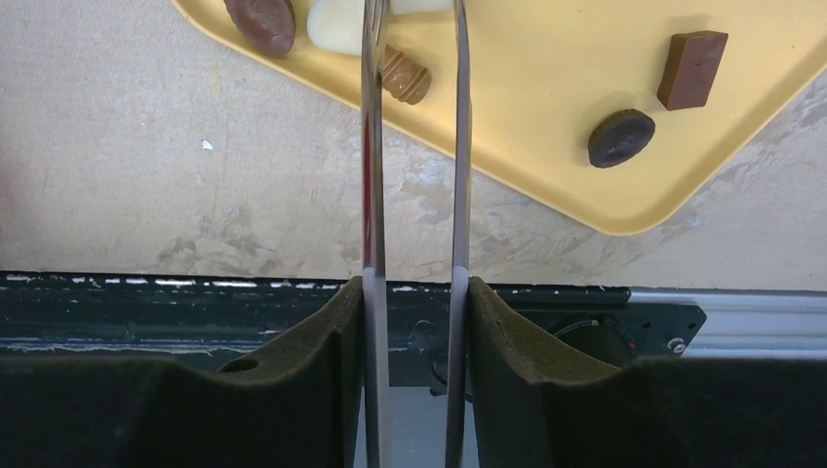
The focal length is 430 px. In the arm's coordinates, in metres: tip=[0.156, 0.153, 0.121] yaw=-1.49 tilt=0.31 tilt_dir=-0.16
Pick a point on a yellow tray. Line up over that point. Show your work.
Yellow tray: pixel (567, 56)
Spot straight below the gripper: (403, 156)
Error right in the picture ≈ 0.085 m
Error up in the picture ≈ 0.054 m
Picture right, in the arm's axes = (cos(yaw), sin(yaw)) = (cos(-1.49), sin(-1.49)) = (0.081, -0.997)
Picture up, in the arm's axes = (-sin(yaw), cos(yaw)) = (0.997, 0.081)
Move = error right × picture right + error up × picture up = 0.085 × (0.081, -0.997) + 0.054 × (0.997, 0.081) = (0.061, -0.080) m
Goal = tip + move = (0.156, 0.153) + (0.061, -0.080) = (0.217, 0.073) m
Distance to move = √(0.061² + (-0.080)²) = 0.101 m
Lined up to begin with (within 0.02 m)? 0.101 ≥ 0.02, so no
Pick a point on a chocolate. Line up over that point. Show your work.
Chocolate: pixel (696, 49)
Spot straight below the gripper: (403, 156)
Error right in the picture ≈ 0.143 m
Error up in the picture ≈ 0.061 m
Picture right, in the arm's axes = (cos(yaw), sin(yaw)) = (cos(-1.49), sin(-1.49)) = (0.081, -0.997)
Picture up, in the arm's axes = (-sin(yaw), cos(yaw)) = (0.997, 0.081)
Move = error right × picture right + error up × picture up = 0.143 × (0.081, -0.997) + 0.061 × (0.997, 0.081) = (0.072, -0.138) m
Goal = tip + move = (0.156, 0.153) + (0.072, -0.138) = (0.228, 0.015) m
Distance to move = √(0.072² + (-0.138)²) = 0.156 m
Lined up to begin with (within 0.02 m)? 0.156 ≥ 0.02, so no
